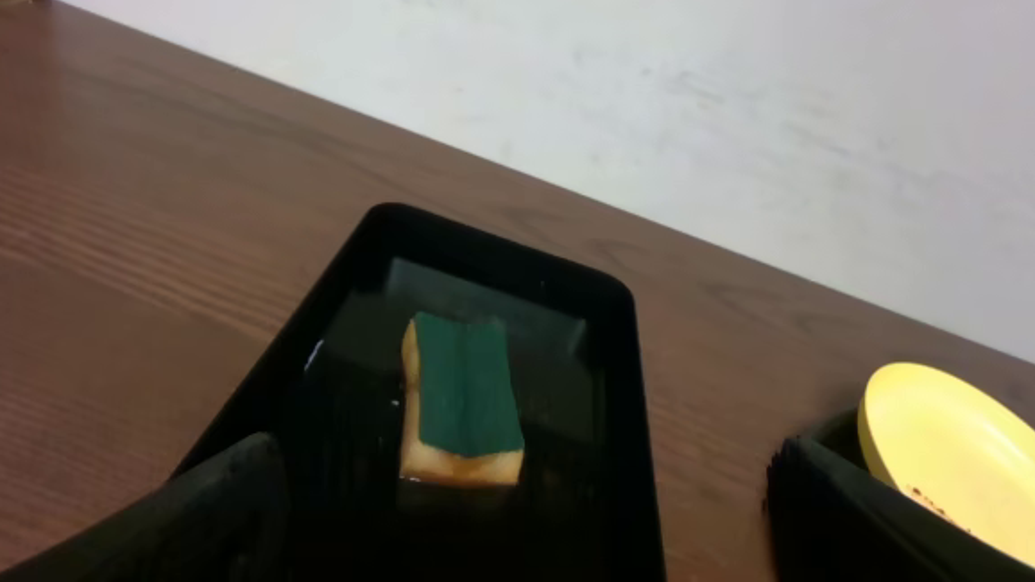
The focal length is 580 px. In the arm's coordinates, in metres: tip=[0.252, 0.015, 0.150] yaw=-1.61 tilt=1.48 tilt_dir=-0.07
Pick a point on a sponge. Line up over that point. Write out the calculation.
Sponge: at (462, 441)
Going straight down, the gripper lands: below the picture
Gap right in the picture ≈ 0.016 m
Gap up in the picture ≈ 0.121 m
Picture right, in the arm's axes = (cos(yaw), sin(yaw)) = (cos(-1.61), sin(-1.61)) = (-0.039, -0.999)
Picture up, in the arm's axes = (-sin(yaw), cos(yaw)) = (0.999, -0.039)
Move = gap right × picture right + gap up × picture up = 0.016 × (-0.039, -0.999) + 0.121 × (0.999, -0.039) = (0.120, -0.021) m
Goal = tip + move = (0.252, 0.015) + (0.120, -0.021) = (0.372, -0.006) m
Distance to move = √(0.120² + (-0.021)²) = 0.122 m
Lined up before the move (within 0.02 m)? 0.122 ≥ 0.02, so no
